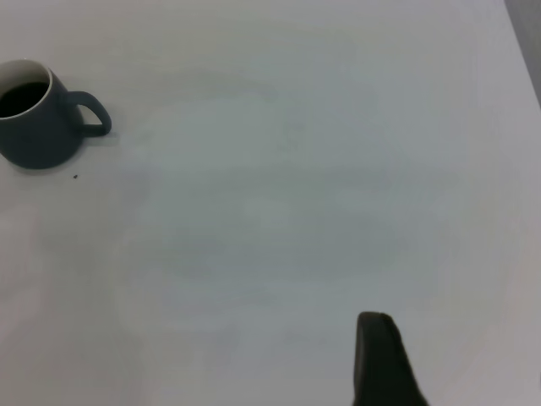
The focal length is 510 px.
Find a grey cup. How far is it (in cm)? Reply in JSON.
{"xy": [37, 117], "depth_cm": 50.5}
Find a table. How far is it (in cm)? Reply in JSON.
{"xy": [297, 211], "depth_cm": 54.3}
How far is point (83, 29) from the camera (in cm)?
66.9
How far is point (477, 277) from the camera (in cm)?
50.8
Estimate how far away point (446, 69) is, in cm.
63.8
